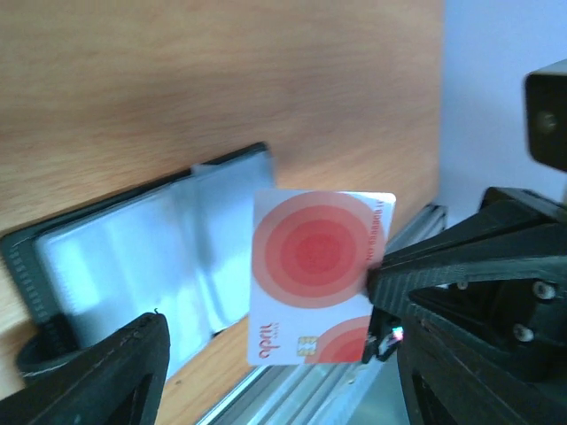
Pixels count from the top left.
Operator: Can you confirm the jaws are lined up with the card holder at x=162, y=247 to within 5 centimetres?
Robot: no
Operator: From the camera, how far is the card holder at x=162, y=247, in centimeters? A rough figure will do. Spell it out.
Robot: seventeen centimetres
